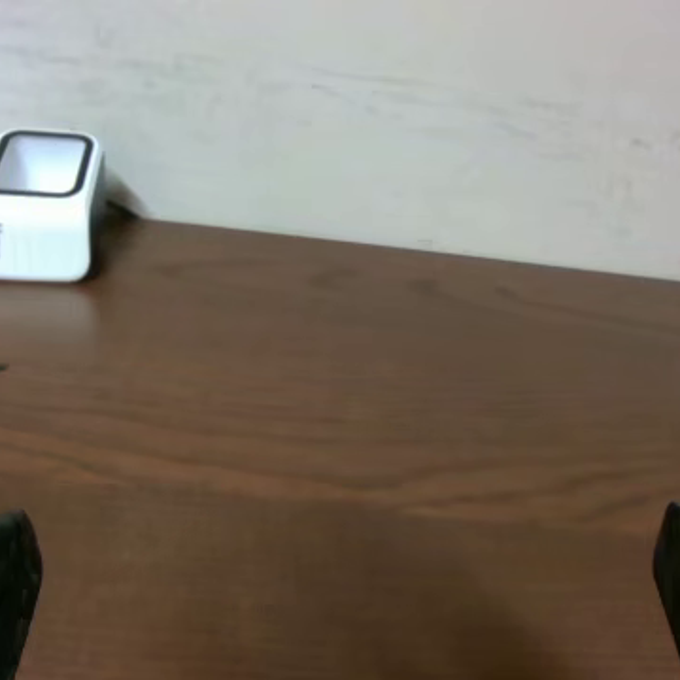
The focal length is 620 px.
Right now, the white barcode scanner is 44.1 centimeters from the gripper tips.
